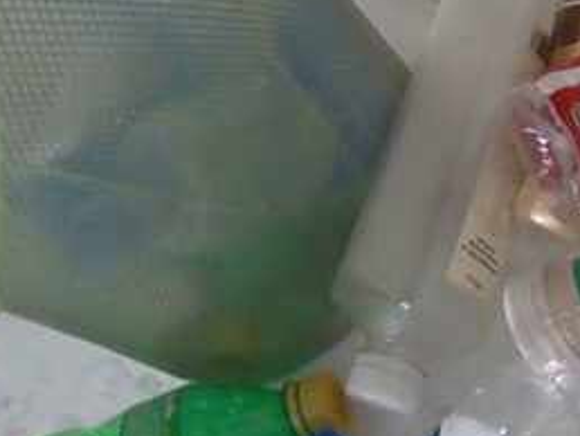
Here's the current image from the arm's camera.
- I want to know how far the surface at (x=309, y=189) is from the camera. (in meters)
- The camera is 0.373 m from the surface at (x=309, y=189).
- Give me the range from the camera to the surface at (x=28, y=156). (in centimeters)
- I'd say 30.0 cm.
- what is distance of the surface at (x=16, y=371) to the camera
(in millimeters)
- Estimated at 613 mm.
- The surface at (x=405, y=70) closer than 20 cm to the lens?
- no
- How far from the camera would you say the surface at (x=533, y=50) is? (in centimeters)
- 38.3 cm from the camera.
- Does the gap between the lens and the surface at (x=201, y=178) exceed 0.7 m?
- no
